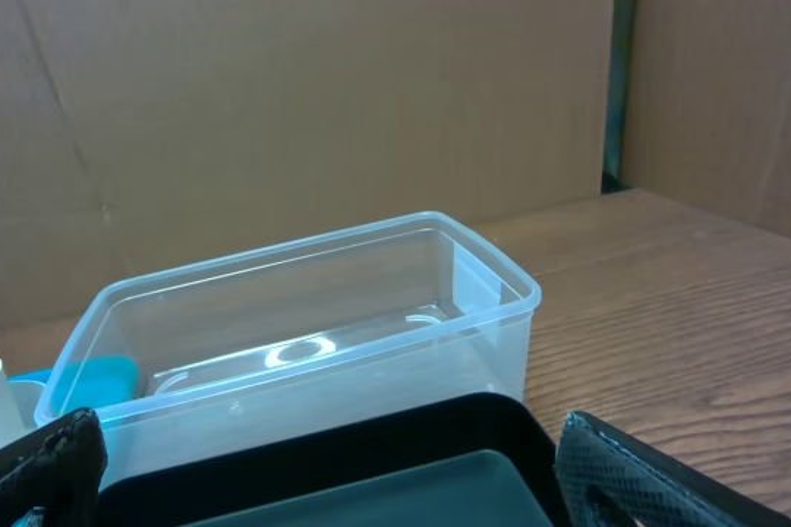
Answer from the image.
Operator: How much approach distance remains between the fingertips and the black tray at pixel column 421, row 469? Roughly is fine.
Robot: 6 inches
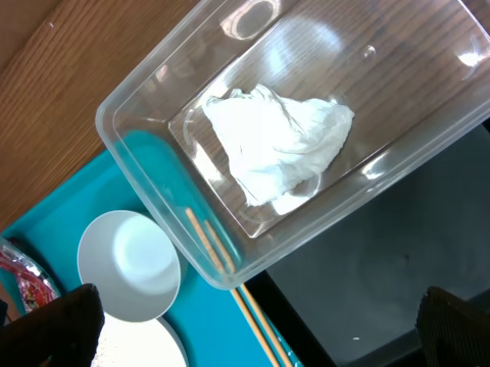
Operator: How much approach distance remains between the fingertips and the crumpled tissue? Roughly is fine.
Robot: 9 inches
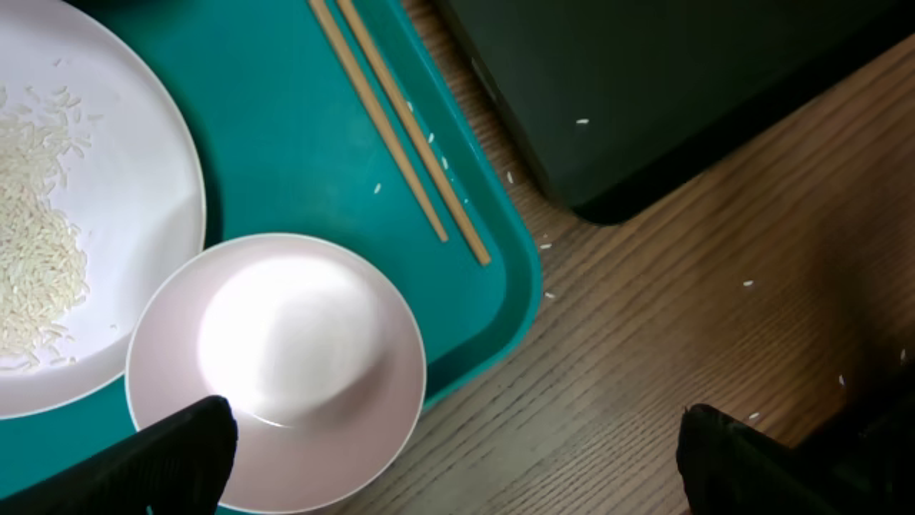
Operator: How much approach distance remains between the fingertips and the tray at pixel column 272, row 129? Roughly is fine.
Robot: 6 inches
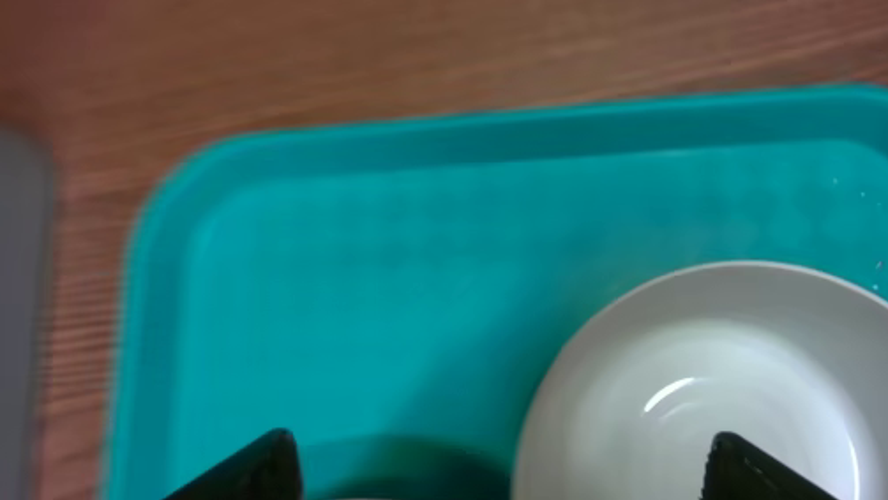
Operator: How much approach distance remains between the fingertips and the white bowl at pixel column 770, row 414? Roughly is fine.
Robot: 3 inches
